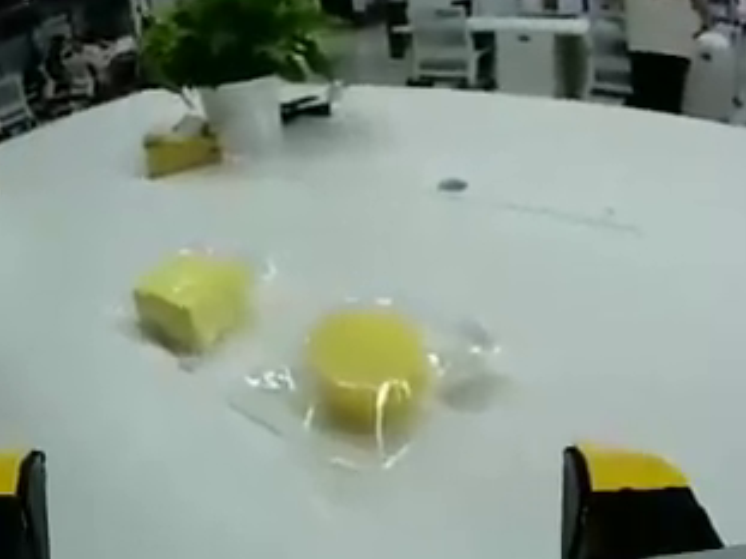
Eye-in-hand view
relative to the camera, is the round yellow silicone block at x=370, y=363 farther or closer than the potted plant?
Closer.
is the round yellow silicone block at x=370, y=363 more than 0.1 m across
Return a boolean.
False
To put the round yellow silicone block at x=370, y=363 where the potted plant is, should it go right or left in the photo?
Left.
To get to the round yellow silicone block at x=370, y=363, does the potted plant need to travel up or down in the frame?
Down.
